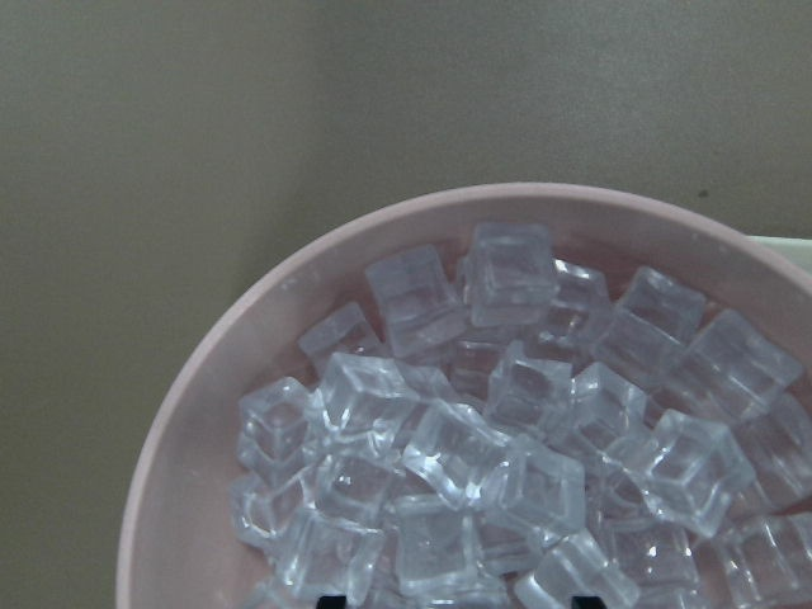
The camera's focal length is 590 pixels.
(1) The ice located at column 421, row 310 doesn't move. Which way, right or left, does the pink bowl located at column 182, row 558 need to travel in the image to reach it?
Solution: right
(2) Considering only width, is the ice narrow enough to pass between fingers opened to 1.4 inches? Yes or no?
Solution: yes
(3) Compared with the pink bowl located at column 182, row 558, is the ice down or up in the picture?
Solution: up
